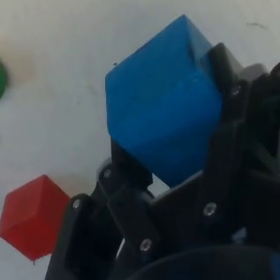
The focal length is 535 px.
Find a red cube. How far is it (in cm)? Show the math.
Location: (34, 215)
Endpoints: (20, 252), (45, 175)
Span in pixels = sqrt((45 - 20)**2 + (252 - 175)**2) = 81 px
True span ~ 7.4 cm
Distance from the camera = focal length * true span / span in pixels = 535 * 7.4 / 81 = 48.9 cm
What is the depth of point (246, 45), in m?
0.397
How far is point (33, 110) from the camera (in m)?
0.444
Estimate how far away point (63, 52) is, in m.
0.405
